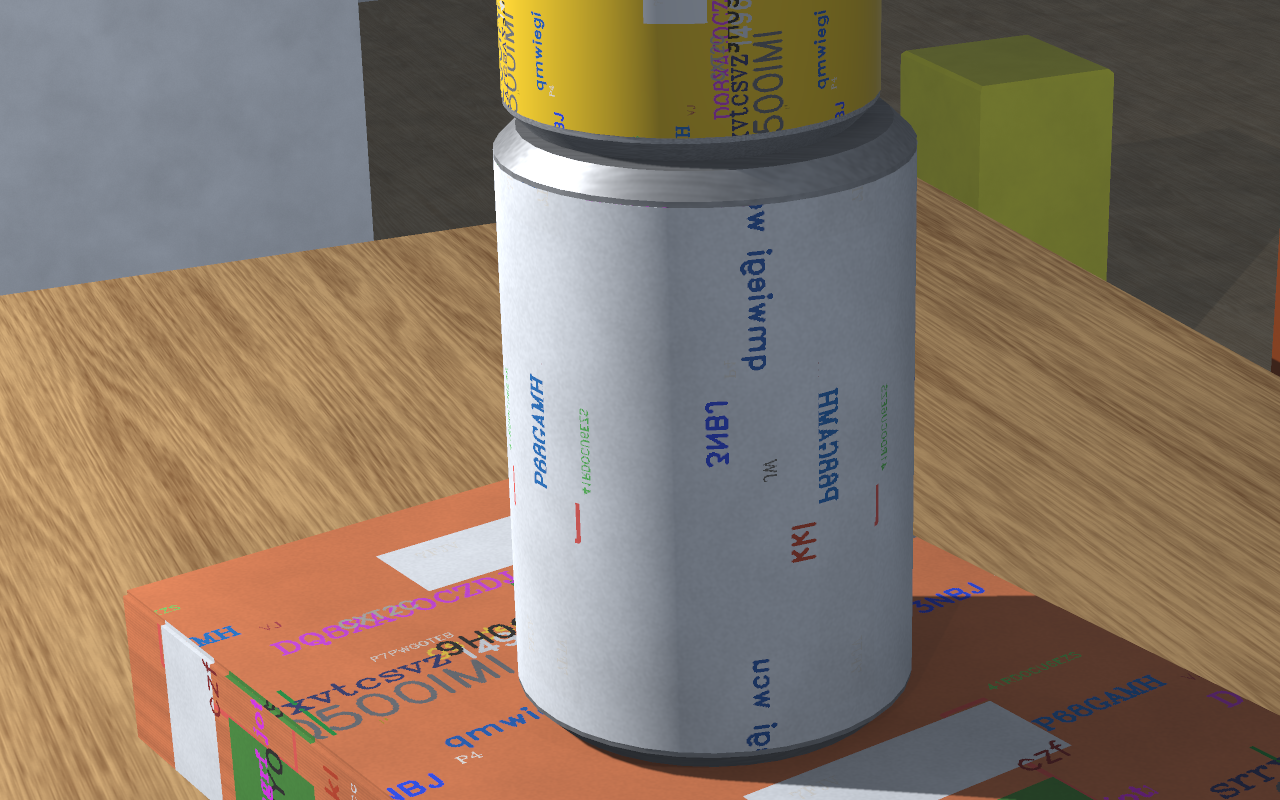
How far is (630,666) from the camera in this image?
471 millimetres

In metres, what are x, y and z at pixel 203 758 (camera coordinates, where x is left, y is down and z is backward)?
(0.087, 0.072, -0.539)

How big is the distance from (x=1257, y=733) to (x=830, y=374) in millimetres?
107

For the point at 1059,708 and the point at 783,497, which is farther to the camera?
the point at 1059,708

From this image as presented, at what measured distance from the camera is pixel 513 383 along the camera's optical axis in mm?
474

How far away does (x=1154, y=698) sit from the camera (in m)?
0.499

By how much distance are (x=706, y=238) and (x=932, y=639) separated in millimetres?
121

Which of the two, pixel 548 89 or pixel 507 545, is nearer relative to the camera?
pixel 548 89

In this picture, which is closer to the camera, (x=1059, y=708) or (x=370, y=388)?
(x=1059, y=708)

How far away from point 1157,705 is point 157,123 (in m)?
1.611

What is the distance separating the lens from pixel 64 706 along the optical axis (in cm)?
58.1

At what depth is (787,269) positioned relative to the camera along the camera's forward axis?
0.444m

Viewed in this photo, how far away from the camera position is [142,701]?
56.0cm

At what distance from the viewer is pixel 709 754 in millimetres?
474

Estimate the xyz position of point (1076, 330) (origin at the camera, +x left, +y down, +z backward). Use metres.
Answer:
(-0.126, -0.020, -0.782)

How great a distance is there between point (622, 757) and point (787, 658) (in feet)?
0.123

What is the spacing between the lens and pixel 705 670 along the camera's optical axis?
0.468 metres

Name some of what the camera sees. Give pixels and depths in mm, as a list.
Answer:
- can [711,439]: 452 mm
